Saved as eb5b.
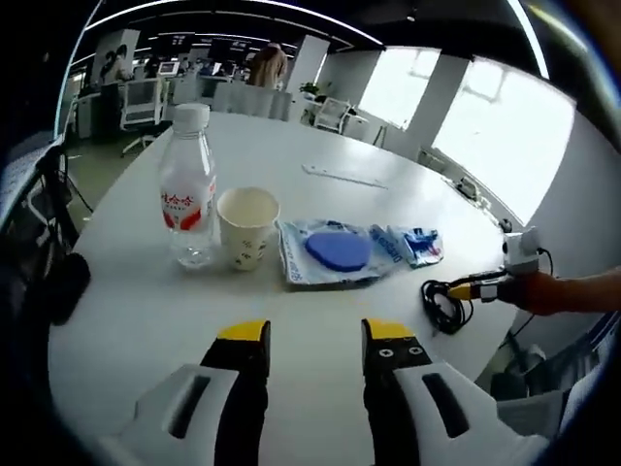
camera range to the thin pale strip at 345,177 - 562 millimeters
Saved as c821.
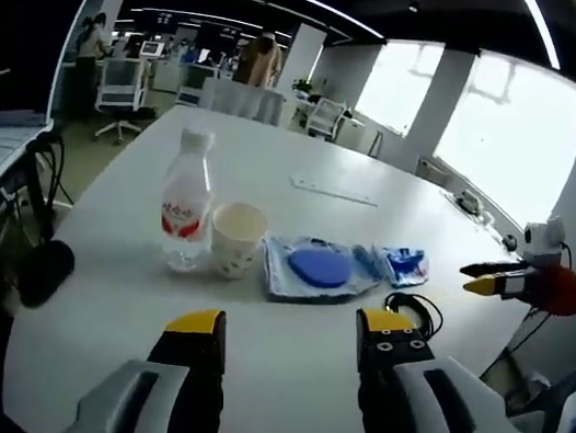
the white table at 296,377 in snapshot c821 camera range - 202 millimeters
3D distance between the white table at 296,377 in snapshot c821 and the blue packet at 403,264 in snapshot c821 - 317 millimeters
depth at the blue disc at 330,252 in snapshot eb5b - 288 millimeters
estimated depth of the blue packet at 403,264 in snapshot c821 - 416 millimeters
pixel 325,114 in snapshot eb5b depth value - 2936 millimeters
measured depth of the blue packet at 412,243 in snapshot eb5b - 367 millimeters
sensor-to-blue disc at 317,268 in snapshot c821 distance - 341 millimeters
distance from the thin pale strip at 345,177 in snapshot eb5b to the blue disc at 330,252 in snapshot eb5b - 336 millimeters
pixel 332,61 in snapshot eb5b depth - 4723 millimeters
